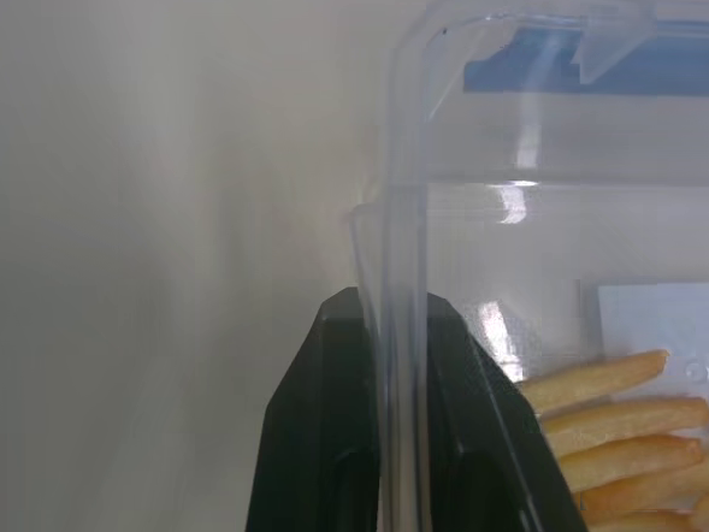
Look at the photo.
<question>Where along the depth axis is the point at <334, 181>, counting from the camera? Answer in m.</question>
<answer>The camera is 0.123m from the point at <334, 181>.</answer>
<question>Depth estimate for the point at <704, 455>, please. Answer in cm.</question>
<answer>Roughly 12.5cm.</answer>
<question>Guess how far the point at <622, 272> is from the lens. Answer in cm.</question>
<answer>13.5cm or so.</answer>
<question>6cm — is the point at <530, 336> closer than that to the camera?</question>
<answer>nope</answer>
